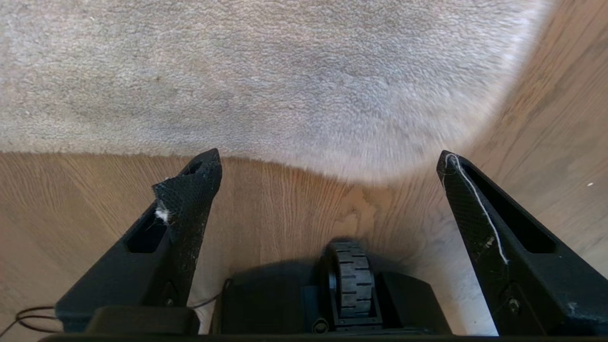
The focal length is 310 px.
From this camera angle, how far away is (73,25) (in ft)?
0.914

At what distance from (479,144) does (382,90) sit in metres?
0.206

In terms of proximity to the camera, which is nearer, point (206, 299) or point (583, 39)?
point (583, 39)

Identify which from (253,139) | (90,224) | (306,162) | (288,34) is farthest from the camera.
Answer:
(90,224)

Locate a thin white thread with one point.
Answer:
[486, 214]

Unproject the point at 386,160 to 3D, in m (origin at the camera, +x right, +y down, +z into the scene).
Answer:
(0.121, -0.024, 0.458)

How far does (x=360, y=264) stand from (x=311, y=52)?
0.368 metres

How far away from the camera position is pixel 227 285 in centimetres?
71.1

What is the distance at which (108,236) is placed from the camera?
1.784ft

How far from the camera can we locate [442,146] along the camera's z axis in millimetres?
445

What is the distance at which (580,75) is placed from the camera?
1.272 feet

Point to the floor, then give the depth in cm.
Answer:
(284, 199), 51.1 cm

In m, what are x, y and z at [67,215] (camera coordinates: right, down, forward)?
(-0.378, 0.062, 0.491)

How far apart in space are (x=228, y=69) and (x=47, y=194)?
351mm

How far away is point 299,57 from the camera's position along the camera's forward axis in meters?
0.323

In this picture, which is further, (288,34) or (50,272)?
(50,272)

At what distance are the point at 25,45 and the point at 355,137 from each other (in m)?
0.355

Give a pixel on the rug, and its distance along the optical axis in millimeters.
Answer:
(284,81), 341 millimeters

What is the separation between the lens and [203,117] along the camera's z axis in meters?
0.365

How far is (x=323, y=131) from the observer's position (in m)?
0.393
